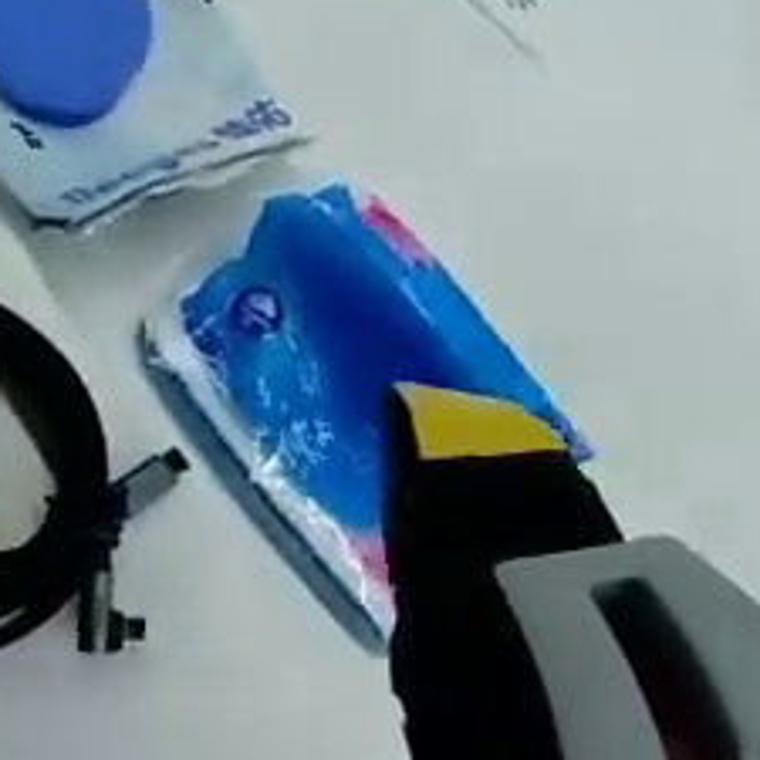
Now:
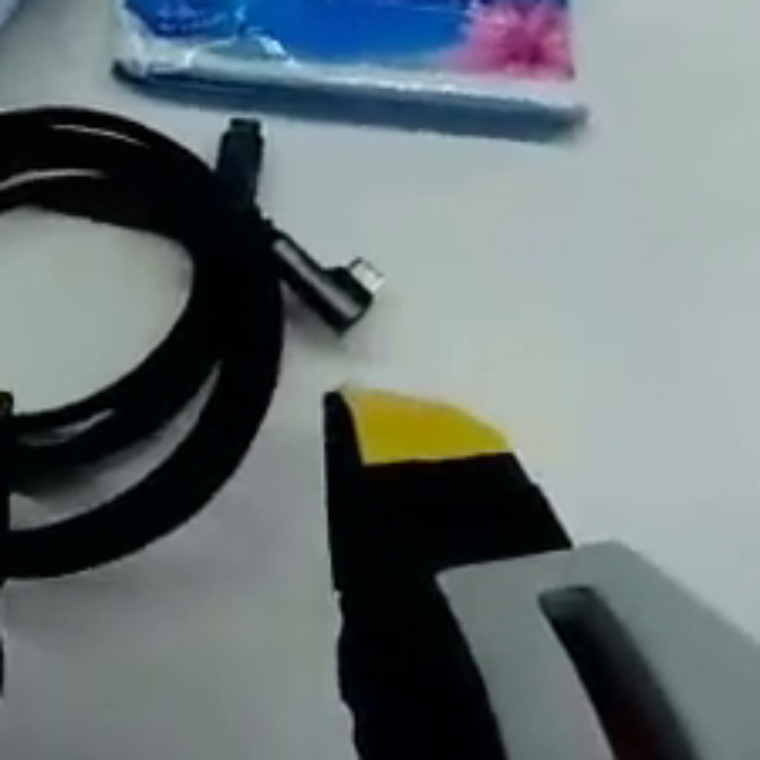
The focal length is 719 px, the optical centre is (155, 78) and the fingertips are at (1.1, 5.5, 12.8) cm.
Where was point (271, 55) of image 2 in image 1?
[252, 438]
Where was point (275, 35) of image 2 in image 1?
[265, 426]
